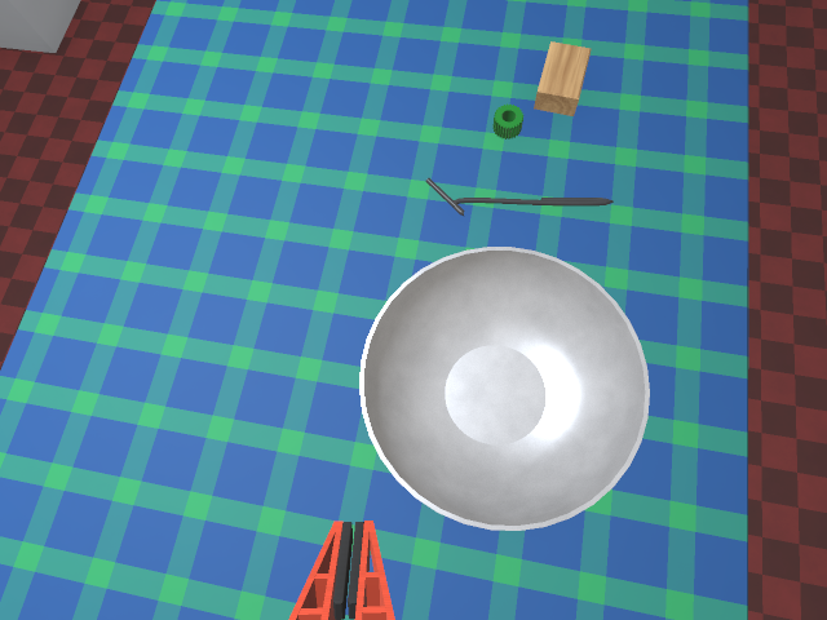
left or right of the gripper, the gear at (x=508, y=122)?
right

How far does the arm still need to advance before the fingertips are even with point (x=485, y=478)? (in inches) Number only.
8.4

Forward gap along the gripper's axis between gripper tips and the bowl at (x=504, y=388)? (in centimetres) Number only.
26.4

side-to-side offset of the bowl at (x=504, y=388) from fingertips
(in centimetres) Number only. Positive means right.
9.4

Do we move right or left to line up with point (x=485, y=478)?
right

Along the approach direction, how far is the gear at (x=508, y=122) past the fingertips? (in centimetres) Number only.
41.0

